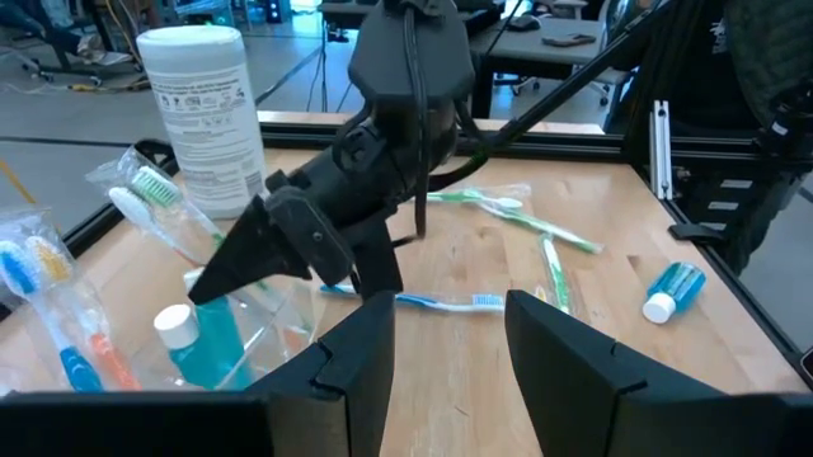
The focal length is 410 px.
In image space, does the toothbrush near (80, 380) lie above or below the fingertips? below
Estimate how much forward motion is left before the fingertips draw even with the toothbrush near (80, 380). 7.4 cm
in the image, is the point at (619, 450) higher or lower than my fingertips lower
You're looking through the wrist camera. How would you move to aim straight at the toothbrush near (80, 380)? left 18.0 cm, down 8.8 cm
